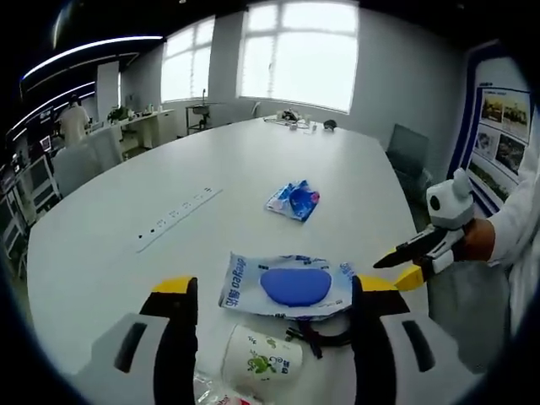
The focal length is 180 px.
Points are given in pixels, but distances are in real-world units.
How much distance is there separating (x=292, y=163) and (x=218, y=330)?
2.028ft

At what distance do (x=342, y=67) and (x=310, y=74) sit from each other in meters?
0.45

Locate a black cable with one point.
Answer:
(325, 337)

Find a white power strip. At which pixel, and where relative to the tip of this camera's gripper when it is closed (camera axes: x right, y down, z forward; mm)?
(175, 218), offset (-229, -10, 245)

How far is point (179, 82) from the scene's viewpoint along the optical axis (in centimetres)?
280.1

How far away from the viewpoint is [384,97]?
1583 millimetres

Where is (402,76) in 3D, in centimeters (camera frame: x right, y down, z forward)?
(154.1, -149.9, 131.4)

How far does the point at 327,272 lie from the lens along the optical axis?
0.28 meters

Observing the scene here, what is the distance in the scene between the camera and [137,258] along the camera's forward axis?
0.843ft

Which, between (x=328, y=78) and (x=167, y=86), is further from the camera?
(x=167, y=86)

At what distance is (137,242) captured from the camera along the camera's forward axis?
11.34 inches

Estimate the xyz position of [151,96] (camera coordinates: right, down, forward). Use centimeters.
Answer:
(-330.3, -278.1, 327.9)

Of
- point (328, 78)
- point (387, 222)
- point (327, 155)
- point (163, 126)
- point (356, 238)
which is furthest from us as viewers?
point (163, 126)

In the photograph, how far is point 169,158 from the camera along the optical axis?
656mm

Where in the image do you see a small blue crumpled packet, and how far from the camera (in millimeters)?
(291, 200), 427 millimeters

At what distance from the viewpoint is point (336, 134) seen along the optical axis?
4.341ft

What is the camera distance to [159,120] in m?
2.45

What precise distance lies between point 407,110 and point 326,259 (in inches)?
89.60

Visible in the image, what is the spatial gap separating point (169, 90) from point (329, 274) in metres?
4.61

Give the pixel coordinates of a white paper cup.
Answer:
[257,364]

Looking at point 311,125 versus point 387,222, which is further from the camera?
point 311,125

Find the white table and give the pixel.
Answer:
[110,245]
